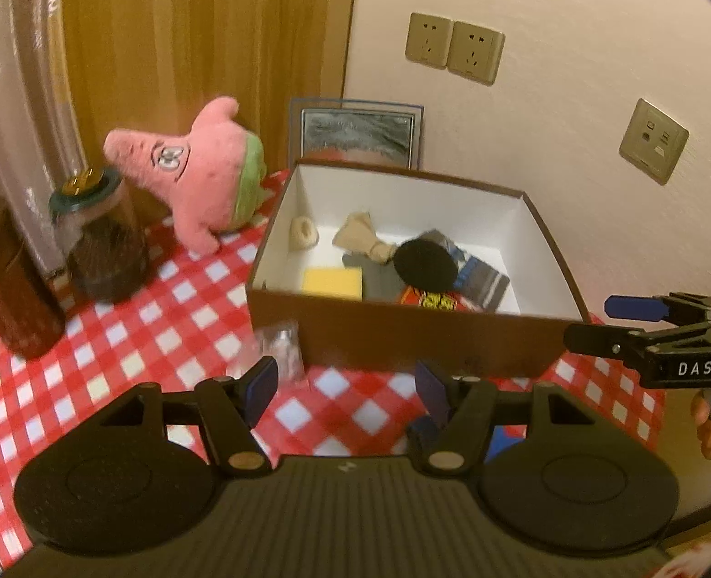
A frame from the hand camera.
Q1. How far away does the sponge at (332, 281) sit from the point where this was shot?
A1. around 39.2 centimetres

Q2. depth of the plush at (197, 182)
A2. around 38.8 centimetres

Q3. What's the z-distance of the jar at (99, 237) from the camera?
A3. around 31.1 centimetres

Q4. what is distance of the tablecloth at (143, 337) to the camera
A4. around 34.8 centimetres

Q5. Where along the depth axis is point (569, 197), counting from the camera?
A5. around 41.8 centimetres

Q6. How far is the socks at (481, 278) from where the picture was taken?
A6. around 44.1 centimetres

